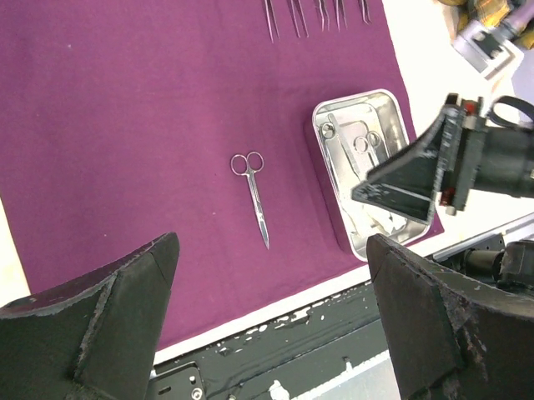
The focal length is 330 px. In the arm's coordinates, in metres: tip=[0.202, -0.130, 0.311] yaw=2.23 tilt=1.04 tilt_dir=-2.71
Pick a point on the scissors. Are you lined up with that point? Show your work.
Scissors: at (249, 171)
Going straight down, the gripper lands at: (196, 241)
Error right in the picture ~ 0.069 m
Error up in the picture ~ 0.099 m
Picture right, in the arm's axes = (cos(yaw), sin(yaw)) = (cos(2.23), sin(2.23)) = (-0.612, 0.790)
Picture up, in the arm's axes = (-sin(yaw), cos(yaw)) = (-0.790, -0.612)
Move = error right * picture right + error up * picture up = 0.069 * (-0.612, 0.790) + 0.099 * (-0.790, -0.612) = (-0.120, -0.006) m
New position = tip + move = (0.202, -0.130) + (-0.120, -0.006) = (0.082, -0.136) m
Distance to move = sqrt((-0.120)**2 + (-0.006)**2) = 0.120 m
Lined up (within 0.02 m)? 0.120 >= 0.02, so no
